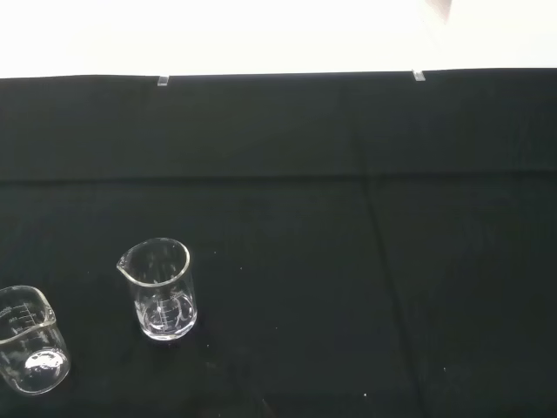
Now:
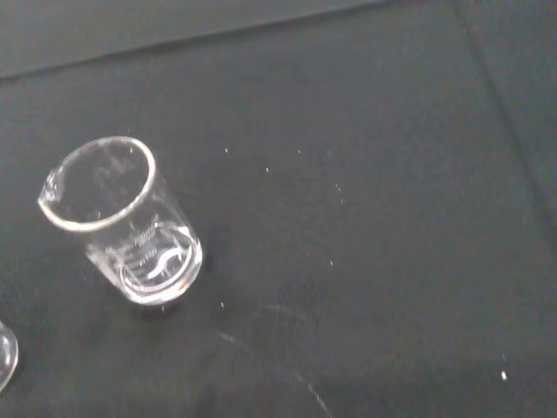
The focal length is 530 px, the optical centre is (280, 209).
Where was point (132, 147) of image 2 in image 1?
[174, 244]
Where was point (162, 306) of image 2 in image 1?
[168, 343]
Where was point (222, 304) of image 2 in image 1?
[207, 345]
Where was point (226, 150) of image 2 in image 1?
[215, 252]
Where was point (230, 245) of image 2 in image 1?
[213, 311]
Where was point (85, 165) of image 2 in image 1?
[144, 250]
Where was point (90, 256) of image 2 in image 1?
[136, 303]
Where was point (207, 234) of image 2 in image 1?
[199, 303]
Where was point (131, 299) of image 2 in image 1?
[149, 336]
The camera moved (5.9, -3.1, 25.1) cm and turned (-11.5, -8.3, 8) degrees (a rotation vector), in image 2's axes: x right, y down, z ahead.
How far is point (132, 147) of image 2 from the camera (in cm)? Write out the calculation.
In image 1: (174, 244)
Lens distortion: small
Without the rotation = (174, 244) rotated by (11.5, 8.3, -8) degrees = (250, 147)
Disparity in x = 250 − 132 = 118 px
Pixels from centre = 250 − 280 = -30 px
Depth = (focal length × move right − pixels from centre × move ahead) ÷ disparity = (530 × 5.9 − (-30) × 25.1) ÷ 118 = (3127 − (-753)) ÷ 118 = 3880 ÷ 118 = 32.9 cm
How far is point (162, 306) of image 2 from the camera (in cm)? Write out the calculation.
In image 1: (168, 343)
Lens distortion: small
Without the rotation = (168, 343) rotated by (11.5, 8.3, -8) degrees = (260, 241)
Disparity in x = 260 − 162 = 98 px
Pixels from centre = 260 − 280 = -20 px
Depth = (focal length × move right − pixels from centre × move ahead) ÷ disparity = (530 × 5.9 − (-20) × 25.1) ÷ 98 = (3127 − (-502)) ÷ 98 = 3629 ÷ 98 = 37.0 cm
